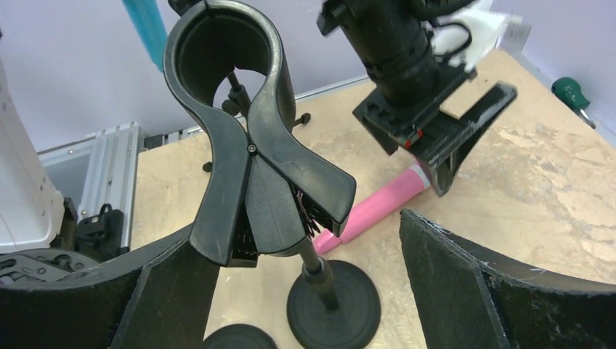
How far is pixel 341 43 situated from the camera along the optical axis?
0.583m

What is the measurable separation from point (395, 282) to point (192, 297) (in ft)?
1.028

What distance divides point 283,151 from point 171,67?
5.2 cm

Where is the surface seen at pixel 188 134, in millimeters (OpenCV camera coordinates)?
(-246, -88, 616)

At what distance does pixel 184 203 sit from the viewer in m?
0.493

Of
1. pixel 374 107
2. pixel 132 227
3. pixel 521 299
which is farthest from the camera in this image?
pixel 132 227

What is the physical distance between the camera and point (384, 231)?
416 millimetres

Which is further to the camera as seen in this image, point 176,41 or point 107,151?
point 107,151

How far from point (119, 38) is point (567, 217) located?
682mm

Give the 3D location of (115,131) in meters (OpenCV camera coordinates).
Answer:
(-0.385, -0.092, 0.607)

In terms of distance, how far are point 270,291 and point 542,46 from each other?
1.971ft

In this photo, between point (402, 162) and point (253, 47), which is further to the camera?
point (402, 162)

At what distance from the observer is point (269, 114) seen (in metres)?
0.100

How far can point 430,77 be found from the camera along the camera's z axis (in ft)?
0.913

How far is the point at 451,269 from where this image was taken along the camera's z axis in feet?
0.298

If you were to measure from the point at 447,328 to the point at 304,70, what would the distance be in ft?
1.892

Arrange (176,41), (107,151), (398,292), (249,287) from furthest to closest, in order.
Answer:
(107,151) → (249,287) → (398,292) → (176,41)

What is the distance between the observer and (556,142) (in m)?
0.451

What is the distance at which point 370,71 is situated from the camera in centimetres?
28.2

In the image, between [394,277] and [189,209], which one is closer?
[394,277]

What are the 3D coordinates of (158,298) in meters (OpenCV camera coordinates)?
(-0.044, 0.034, 0.088)

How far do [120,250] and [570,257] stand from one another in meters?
0.589

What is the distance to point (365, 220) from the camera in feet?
1.321
